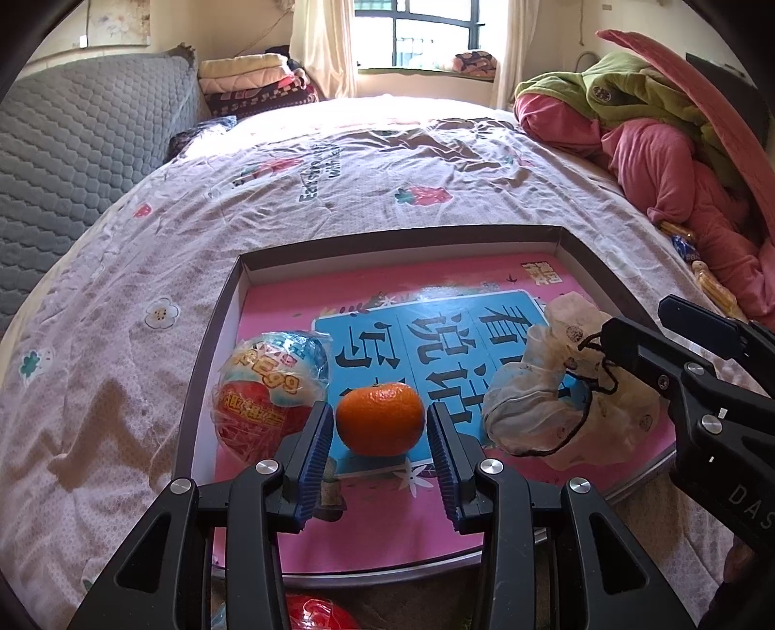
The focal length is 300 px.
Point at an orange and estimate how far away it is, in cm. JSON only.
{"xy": [380, 420], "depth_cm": 10.4}
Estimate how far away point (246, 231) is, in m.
0.29
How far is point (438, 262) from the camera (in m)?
0.24
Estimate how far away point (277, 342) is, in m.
0.13
